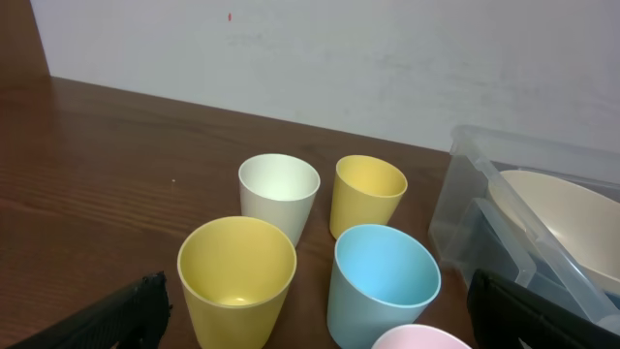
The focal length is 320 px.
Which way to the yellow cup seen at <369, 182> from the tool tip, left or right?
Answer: Right
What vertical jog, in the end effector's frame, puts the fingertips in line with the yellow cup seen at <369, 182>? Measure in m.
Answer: 0.096 meters down
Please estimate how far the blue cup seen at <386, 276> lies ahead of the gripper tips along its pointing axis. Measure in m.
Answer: 0.133 meters
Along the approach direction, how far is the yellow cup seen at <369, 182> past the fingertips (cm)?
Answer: 25.4 centimeters
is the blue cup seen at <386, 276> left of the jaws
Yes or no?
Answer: No
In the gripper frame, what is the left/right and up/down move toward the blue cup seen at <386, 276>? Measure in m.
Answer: 0.064 meters right, then 0.125 meters down
